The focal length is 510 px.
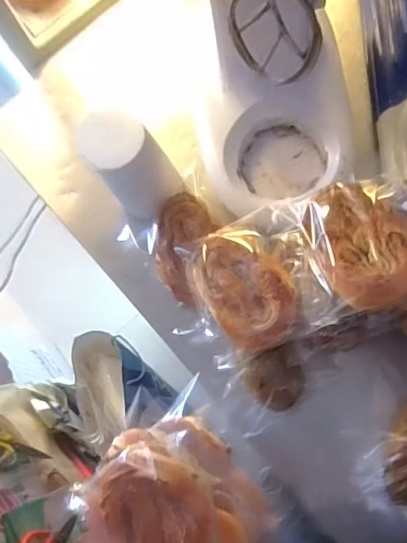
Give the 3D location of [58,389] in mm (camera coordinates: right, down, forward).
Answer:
(-326, 278, 1174)

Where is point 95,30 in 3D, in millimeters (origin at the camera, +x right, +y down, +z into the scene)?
(-161, -361, 927)

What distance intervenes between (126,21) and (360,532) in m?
0.85

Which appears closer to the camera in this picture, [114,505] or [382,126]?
[114,505]

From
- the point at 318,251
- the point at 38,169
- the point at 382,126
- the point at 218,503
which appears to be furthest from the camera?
the point at 38,169

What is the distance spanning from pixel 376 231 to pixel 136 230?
0.32 m

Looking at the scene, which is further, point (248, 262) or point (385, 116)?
point (385, 116)

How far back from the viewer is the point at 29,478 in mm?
810

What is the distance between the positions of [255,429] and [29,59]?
2.240 ft

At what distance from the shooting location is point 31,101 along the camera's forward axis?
80.7 centimetres

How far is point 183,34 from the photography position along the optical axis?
88.5cm

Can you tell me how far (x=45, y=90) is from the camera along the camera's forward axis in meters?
0.82

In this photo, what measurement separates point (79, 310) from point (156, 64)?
129.2 centimetres

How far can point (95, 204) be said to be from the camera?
772 mm

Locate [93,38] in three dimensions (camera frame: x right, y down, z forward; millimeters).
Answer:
(-163, -347, 920)

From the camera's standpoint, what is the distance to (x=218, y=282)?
2.003 ft

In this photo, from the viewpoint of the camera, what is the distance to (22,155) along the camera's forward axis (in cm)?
78.3

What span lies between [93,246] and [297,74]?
35.6cm

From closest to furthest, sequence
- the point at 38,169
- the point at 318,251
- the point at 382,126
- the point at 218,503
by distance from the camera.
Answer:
the point at 218,503 < the point at 318,251 < the point at 382,126 < the point at 38,169

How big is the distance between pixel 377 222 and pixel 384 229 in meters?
0.01

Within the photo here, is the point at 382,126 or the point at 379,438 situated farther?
the point at 382,126

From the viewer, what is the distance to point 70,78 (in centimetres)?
85.2

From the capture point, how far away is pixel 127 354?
1190 millimetres
